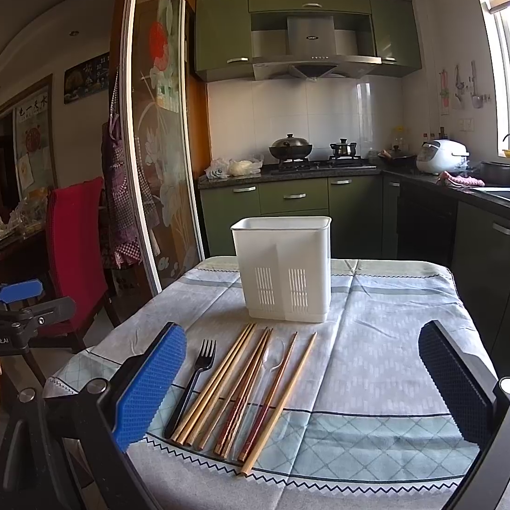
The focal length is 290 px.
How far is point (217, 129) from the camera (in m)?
2.209
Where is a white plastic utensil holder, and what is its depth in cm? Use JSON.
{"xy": [285, 269], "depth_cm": 41.8}
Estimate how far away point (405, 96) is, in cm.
218.7
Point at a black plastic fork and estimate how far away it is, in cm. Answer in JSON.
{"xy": [192, 382], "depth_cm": 32.3}
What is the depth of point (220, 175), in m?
2.014
